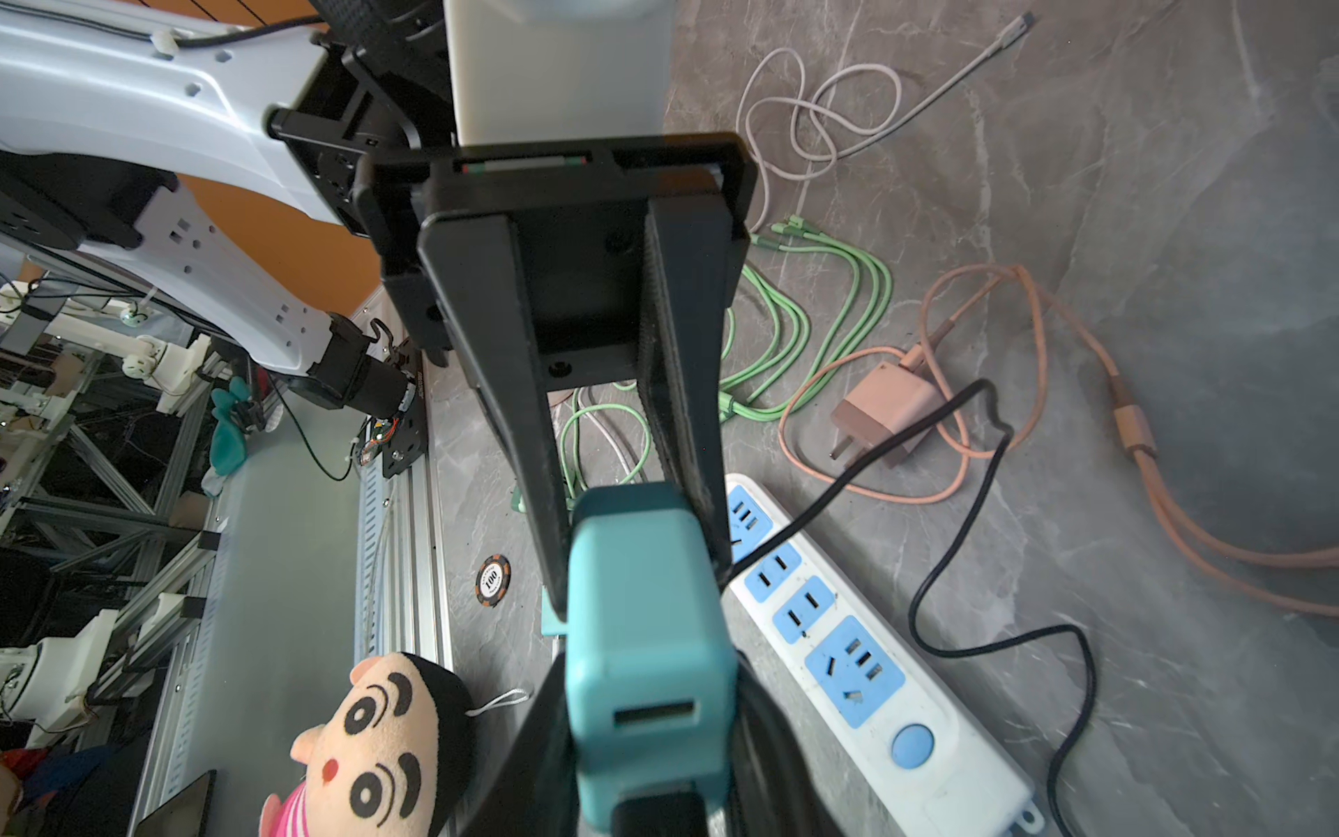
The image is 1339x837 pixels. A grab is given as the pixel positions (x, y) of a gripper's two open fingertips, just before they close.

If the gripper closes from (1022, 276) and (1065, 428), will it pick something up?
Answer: Yes

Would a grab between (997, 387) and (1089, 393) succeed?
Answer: Yes

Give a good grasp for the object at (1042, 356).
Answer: [[1024, 278], [1061, 433]]

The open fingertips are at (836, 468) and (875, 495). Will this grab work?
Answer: Yes

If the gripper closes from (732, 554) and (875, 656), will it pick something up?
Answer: No

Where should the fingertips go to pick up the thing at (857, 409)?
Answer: [[825, 414], [930, 472]]

